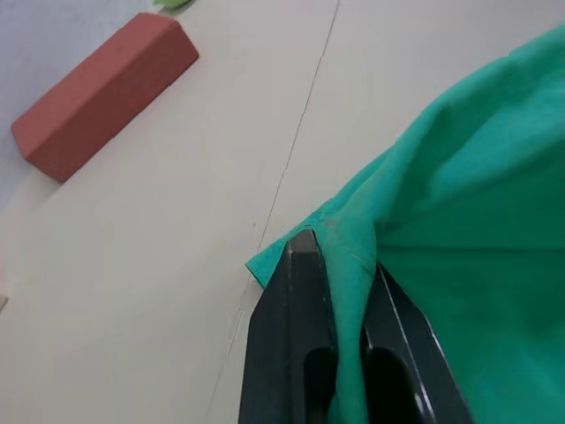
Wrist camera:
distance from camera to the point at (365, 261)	6.8 centimetres.
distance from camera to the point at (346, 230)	7.3 centimetres.
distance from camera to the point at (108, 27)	52.5 centimetres.
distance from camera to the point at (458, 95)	7.4 centimetres.
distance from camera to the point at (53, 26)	46.9 centimetres.
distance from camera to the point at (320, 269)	6.8 centimetres.
